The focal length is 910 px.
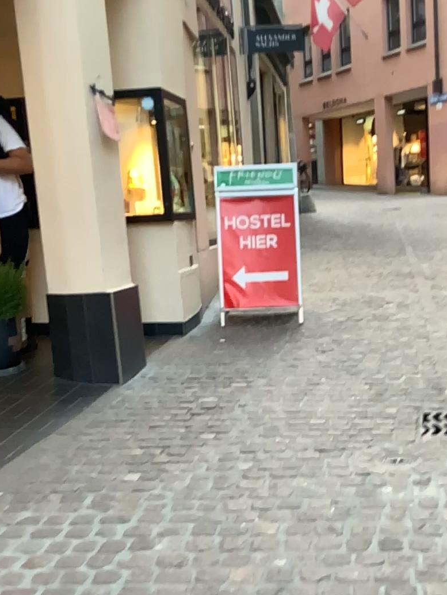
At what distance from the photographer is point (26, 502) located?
344 centimetres

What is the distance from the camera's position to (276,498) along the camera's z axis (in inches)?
131

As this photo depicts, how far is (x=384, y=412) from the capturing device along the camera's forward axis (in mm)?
4336

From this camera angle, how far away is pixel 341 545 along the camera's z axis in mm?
2867

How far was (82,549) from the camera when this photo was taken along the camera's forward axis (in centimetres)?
297

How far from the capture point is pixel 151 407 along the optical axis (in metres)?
4.66

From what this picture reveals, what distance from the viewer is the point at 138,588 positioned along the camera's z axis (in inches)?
105
